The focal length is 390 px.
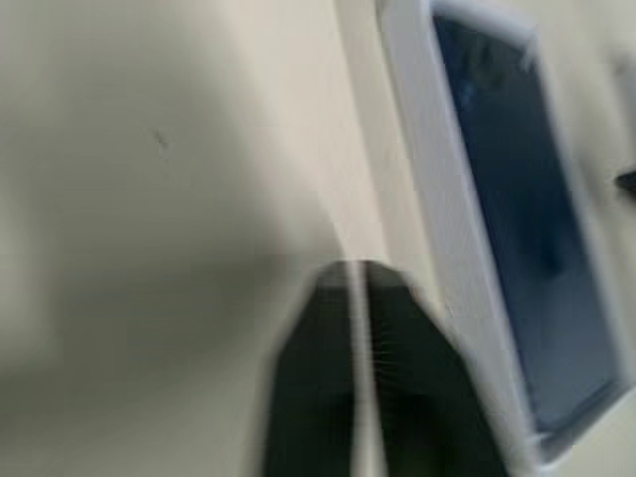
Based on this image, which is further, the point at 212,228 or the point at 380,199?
the point at 380,199

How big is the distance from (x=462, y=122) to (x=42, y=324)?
0.145m

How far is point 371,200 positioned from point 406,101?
0.045 metres

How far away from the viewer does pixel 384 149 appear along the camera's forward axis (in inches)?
5.40

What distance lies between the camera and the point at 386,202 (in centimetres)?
13.2

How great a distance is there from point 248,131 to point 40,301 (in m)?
0.063

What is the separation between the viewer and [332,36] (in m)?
0.134

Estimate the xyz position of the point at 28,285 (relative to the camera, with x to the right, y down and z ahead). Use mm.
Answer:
(-55, 9, 74)

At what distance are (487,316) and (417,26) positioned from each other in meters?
0.107

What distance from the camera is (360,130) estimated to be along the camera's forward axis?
132 mm

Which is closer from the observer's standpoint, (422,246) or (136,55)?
(136,55)

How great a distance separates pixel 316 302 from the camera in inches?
2.95

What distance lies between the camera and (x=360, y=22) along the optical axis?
14.4 cm

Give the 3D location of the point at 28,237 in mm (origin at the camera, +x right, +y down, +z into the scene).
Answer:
(-56, -1, 75)

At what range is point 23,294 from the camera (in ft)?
0.240

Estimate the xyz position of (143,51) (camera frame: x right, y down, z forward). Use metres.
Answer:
(-0.043, -0.046, 0.095)

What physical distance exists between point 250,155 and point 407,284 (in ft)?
0.177

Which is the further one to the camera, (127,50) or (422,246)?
(422,246)

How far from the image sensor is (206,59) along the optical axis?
0.104m

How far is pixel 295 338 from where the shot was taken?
0.069m

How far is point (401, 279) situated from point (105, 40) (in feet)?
0.285
